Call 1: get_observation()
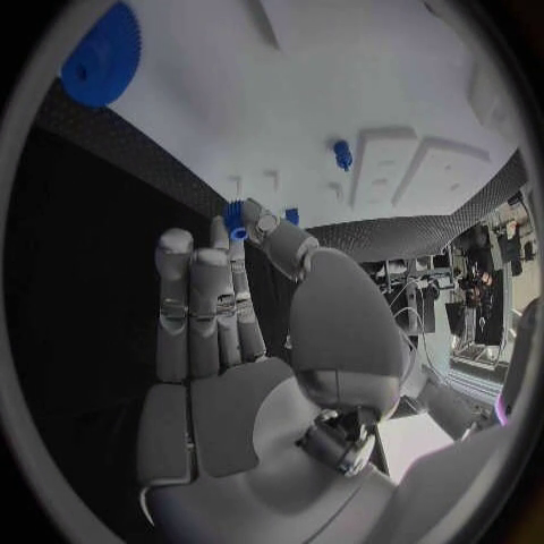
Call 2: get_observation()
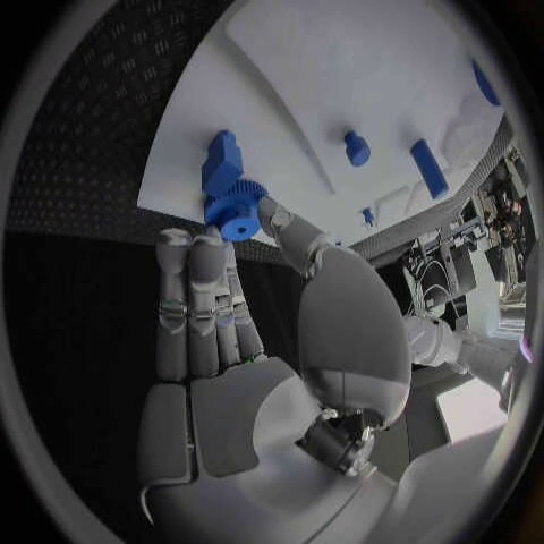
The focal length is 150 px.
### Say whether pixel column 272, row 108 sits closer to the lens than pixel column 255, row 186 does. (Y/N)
Y

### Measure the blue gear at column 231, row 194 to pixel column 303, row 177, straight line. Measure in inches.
2.3 inches

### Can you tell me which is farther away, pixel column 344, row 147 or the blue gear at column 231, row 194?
the blue gear at column 231, row 194

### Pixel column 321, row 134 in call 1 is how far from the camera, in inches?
3.9 inches

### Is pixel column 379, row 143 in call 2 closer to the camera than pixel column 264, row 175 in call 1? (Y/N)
Y

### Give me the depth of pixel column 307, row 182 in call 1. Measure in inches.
6.3 inches

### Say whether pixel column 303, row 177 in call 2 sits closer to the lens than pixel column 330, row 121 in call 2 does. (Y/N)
N

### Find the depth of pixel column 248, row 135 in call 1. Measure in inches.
4.1 inches

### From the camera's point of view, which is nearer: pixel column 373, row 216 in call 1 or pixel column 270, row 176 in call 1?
pixel column 270, row 176 in call 1

